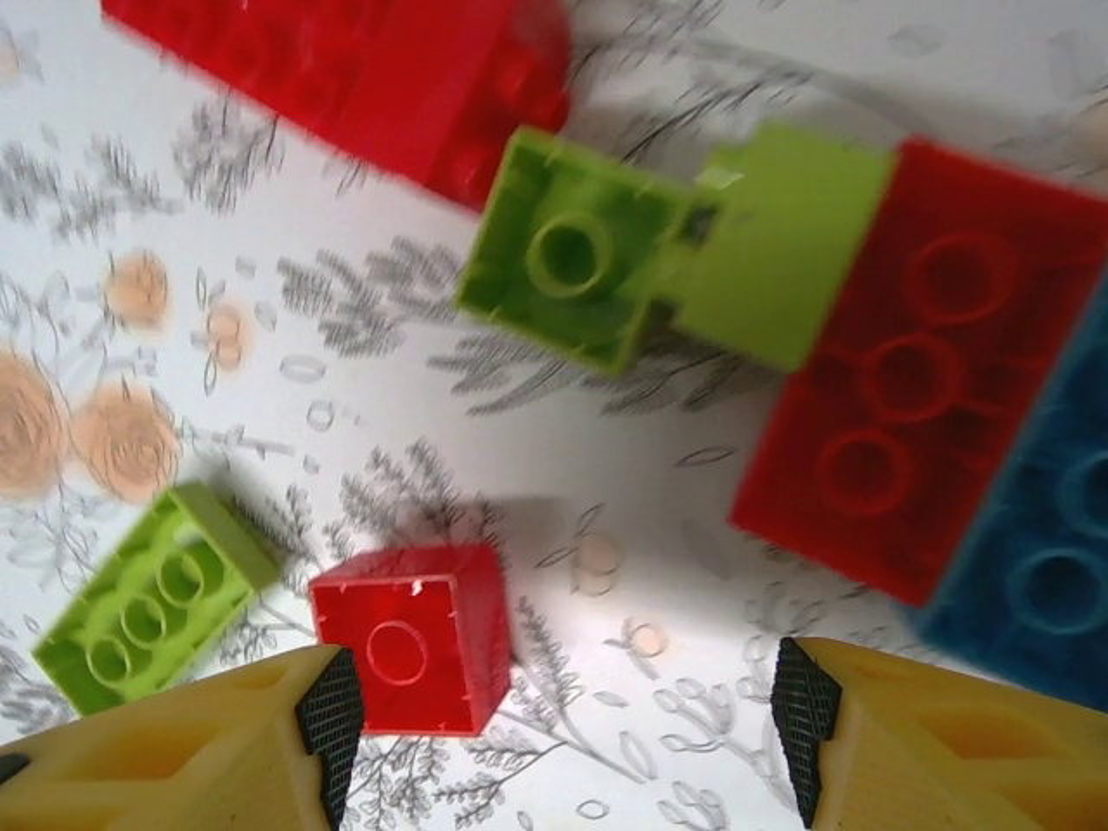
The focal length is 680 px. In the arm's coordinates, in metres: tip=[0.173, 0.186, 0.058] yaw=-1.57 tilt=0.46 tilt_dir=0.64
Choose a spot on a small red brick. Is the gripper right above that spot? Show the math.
Small red brick: at (412, 658)
Spot straight below the gripper: (629, 574)
Offset right in the picture ≈ -0.039 m
Offset up in the picture ≈ -0.013 m
Picture right, in the arm's axes = (cos(yaw), sin(yaw)) = (cos(-1.57), sin(-1.57)) = (0.001, -1.000)
Picture up, in the arm's axes = (-sin(yaw), cos(yaw)) = (1.000, 0.001)
Move = offset right * picture right + offset up * picture up = -0.039 * (0.001, -1.000) + (-0.013) * (1.000, 0.001) = (-0.013, 0.039) m
New position = tip + move = (0.173, 0.186) + (-0.013, 0.039) = (0.160, 0.225) m
Length of the move = sqrt((-0.013)^2 + 0.039^2) = 0.041 m
Lined up (within 0.02 m)? 0.041 >= 0.02, so no
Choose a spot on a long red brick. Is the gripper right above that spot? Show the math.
Long red brick: at (935, 390)
Spot straight below the gripper: (629, 574)
Offset right in the picture ≈ 0.051 m
Offset up in the picture ≈ 0.038 m
Picture right, in the arm's axes = (cos(yaw), sin(yaw)) = (cos(-1.57), sin(-1.57)) = (0.001, -1.000)
Picture up, in the arm's axes = (-sin(yaw), cos(yaw)) = (1.000, 0.001)
Move = offset right * picture right + offset up * picture up = 0.051 * (0.001, -1.000) + 0.038 * (1.000, 0.001) = (0.038, -0.051) m
New position = tip + move = (0.173, 0.186) + (0.038, -0.051) = (0.211, 0.135) m
Length of the move = sqrt(0.038^2 + (-0.051)^2) = 0.064 m
Lined up (within 0.02 m)? 0.064 >= 0.02, so no
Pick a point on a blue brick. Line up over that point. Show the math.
Blue brick: at (1039, 580)
Spot straight below the gripper: (629, 574)
Offset right in the picture ≈ 0.066 m
Offset up in the picture ≈ 0.010 m
Picture right, in the arm's axes = (cos(yaw), sin(yaw)) = (cos(-1.57), sin(-1.57)) = (0.001, -1.000)
Picture up, in the arm's axes = (-sin(yaw), cos(yaw)) = (1.000, 0.001)
Move = offset right * picture right + offset up * picture up = 0.066 * (0.001, -1.000) + 0.010 * (1.000, 0.001) = (0.010, -0.066) m
New position = tip + move = (0.173, 0.186) + (0.010, -0.066) = (0.183, 0.120) m
Length of the move = sqrt(0.010^2 + (-0.066)^2) = 0.067 m
Already lined up (within 0.02 m)? 0.067 >= 0.02, so no
